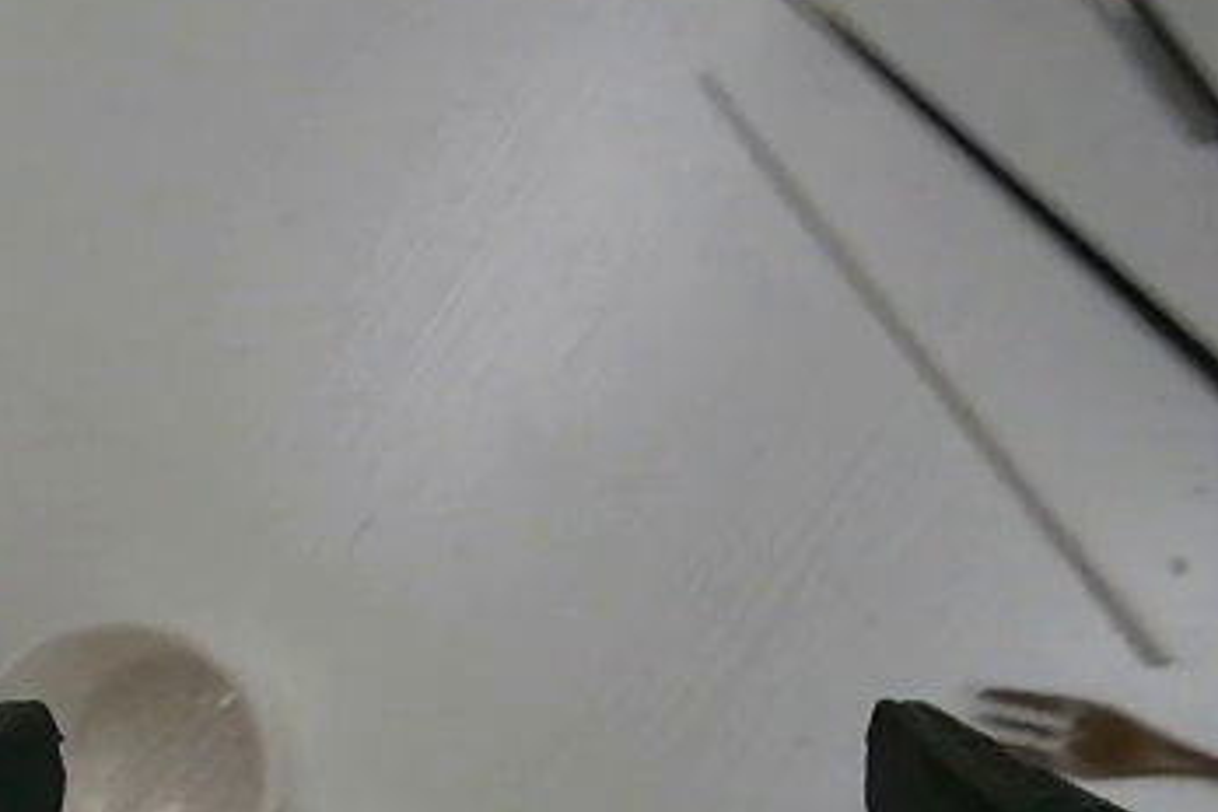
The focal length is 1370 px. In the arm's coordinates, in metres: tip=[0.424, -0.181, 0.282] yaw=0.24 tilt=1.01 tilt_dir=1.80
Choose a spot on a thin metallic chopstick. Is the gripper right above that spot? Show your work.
Thin metallic chopstick: pixel (1181, 337)
Where the gripper would land: (477, 739)
Error right in the image ≈ 0.220 m
Error up in the image ≈ 0.121 m
Image right, in the arm's axes = (cos(yaw), sin(yaw)) = (cos(0.24), sin(0.24)) = (0.971, 0.238)
Image up, in the arm's axes = (-sin(yaw), cos(yaw)) = (-0.238, 0.971)
Move = error right * image right + error up * image up = 0.220 * (0.971, 0.238) + 0.121 * (-0.238, 0.971) = (0.185, 0.170) m
Goal = tip + move = (0.424, -0.181) + (0.185, 0.170) = (0.609, -0.011) m
Length of the move = sqrt(0.185^2 + 0.170^2) = 0.251 m
Lined up (within 0.02 m)? 0.251 >= 0.02, so no
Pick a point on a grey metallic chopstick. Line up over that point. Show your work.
Grey metallic chopstick: pixel (1142, 29)
Where the gripper would land: (477, 739)
Error right in the image ≈ 0.215 m
Error up in the image ≈ 0.223 m
Image right, in the arm's axes = (cos(yaw), sin(yaw)) = (cos(0.24), sin(0.24)) = (0.971, 0.238)
Image up, in the arm's axes = (-sin(yaw), cos(yaw)) = (-0.238, 0.971)
Move = error right * image right + error up * image up = 0.215 * (0.971, 0.238) + 0.223 * (-0.238, 0.971) = (0.156, 0.268) m
Goal = tip + move = (0.424, -0.181) + (0.156, 0.268) = (0.580, 0.087) m
Length of the move = sqrt(0.156^2 + 0.268^2) = 0.310 m
Lined up before moving (within 0.02 m)? 0.310 >= 0.02, so no
